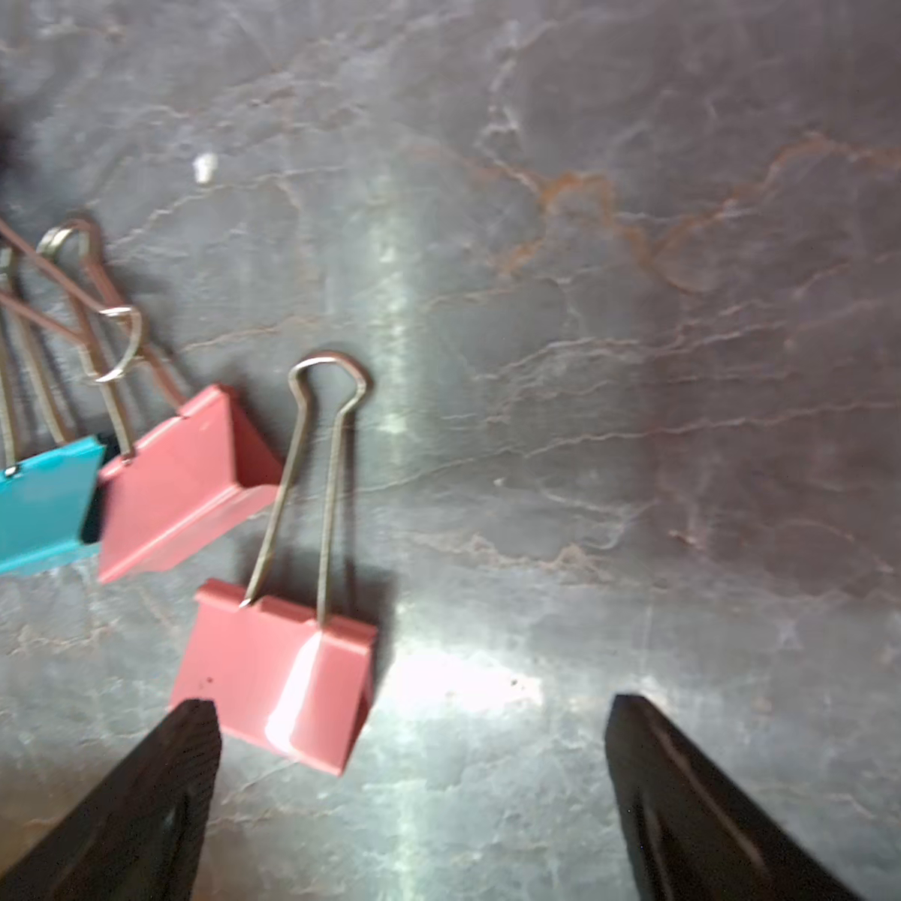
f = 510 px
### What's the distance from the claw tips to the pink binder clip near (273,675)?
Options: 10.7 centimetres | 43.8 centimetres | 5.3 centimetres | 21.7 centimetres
5.3 centimetres

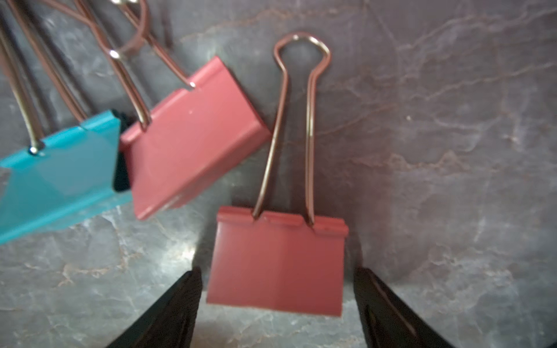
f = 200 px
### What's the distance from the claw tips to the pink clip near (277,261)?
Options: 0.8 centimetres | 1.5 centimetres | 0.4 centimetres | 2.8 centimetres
2.8 centimetres

